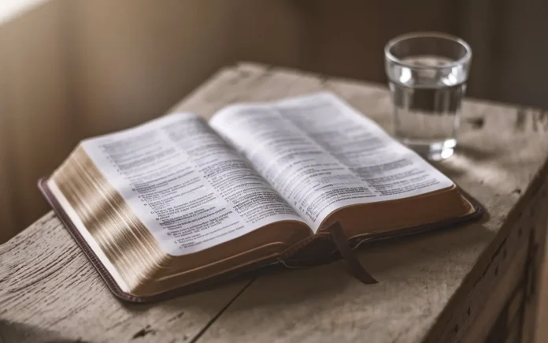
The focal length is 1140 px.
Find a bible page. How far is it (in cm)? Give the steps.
Position in the image: (325, 154)
Edge pixels: (212, 121), (448, 187)
Span in the image = √((448 - 212)² + (187 - 121)²) = 245 px
True span ≈ 19.2 cm
Distance from the camera = focal length · true span / span in the image = 1140 · 19.2 / 245 = 89.3 cm
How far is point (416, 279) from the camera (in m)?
0.798
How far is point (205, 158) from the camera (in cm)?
86.8
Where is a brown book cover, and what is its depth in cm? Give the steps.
Position in the image: (253, 181)
Edge pixels: (54, 210), (448, 178)
Span in the image = √((448 - 54)² + (210 - 178)²) = 395 px
True span ≈ 29.0 cm
Distance from the camera = focal length · true span / span in the image = 1140 · 29.0 / 395 = 83.7 cm
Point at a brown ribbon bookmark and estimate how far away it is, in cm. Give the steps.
Position in the image: (349, 255)
Edge pixels: (331, 225), (368, 284)
Span in the image = √((368 - 331)² + (284 - 225)²) = 70 px
True span ≈ 4.8 cm
Distance from the camera = focal length · true span / span in the image = 1140 · 4.8 / 70 = 78.2 cm
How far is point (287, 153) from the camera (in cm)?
88.1
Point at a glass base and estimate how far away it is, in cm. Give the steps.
Position in the image: (432, 148)
Edge pixels: (401, 142), (453, 150)
Span in the image = √((453 - 401)² + (150 - 142)²) = 53 px
True span ≈ 4.4 cm
Distance from the camera = focal length · true span / span in the image = 1140 · 4.4 / 53 = 94.6 cm
